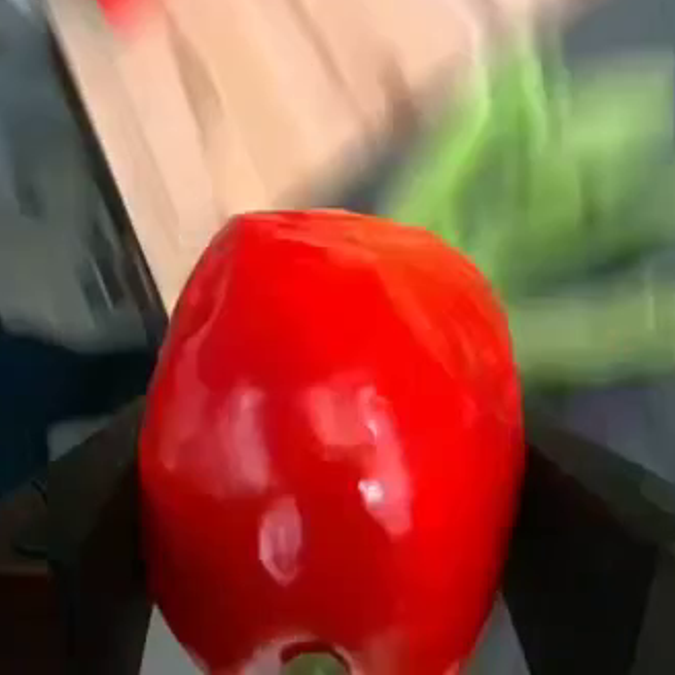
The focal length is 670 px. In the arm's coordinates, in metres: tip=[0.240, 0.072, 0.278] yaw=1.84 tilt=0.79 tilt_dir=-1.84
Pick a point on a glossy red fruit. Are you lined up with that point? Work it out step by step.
Glossy red fruit: at (334, 435)
Where the gripper would land if lowered vertically: (664, 349)
Error right in the image ≈ 0.023 m, after correcting for the viewing angle (in raw pixels, the point is left of the landing spot)
Error up in the image ≈ 0.004 m
Image right, in the arm's axes = (cos(yaw), sin(yaw)) = (cos(1.84), sin(1.84)) = (-0.266, 0.964)
Image up, in the arm's axes = (-sin(yaw), cos(yaw)) = (-0.964, -0.266)
Move = error right * image right + error up * image up = 0.023 * (-0.266, 0.964) + 0.004 * (-0.964, -0.266) = (-0.010, 0.021) m
Target = tip + move = (0.240, 0.072) + (-0.010, 0.021) = (0.230, 0.093) m
Length of the move = sqrt((-0.010)^2 + 0.021^2) = 0.023 m
Lined up (within 0.02 m)? 0.023 >= 0.02, so no
